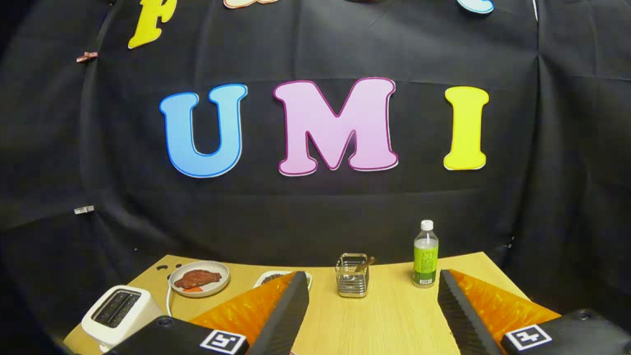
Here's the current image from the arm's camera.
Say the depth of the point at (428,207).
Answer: The point at (428,207) sits about 31.9 inches away.
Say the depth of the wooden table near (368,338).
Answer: That's 18.0 inches.
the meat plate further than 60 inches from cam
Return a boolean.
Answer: false
